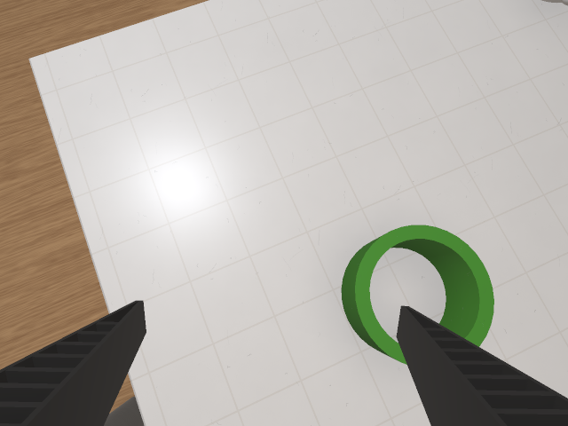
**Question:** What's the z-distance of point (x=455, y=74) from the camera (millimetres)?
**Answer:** Depth: 338 mm.

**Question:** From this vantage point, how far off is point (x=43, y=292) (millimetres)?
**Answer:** Its depth is about 1083 mm.

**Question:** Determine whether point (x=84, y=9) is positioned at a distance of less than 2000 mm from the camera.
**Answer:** yes

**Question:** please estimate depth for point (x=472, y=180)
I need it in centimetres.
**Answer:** Roughly 31.4 cm.

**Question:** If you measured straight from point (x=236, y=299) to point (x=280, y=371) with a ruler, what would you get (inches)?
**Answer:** Looks like 2.5 in.

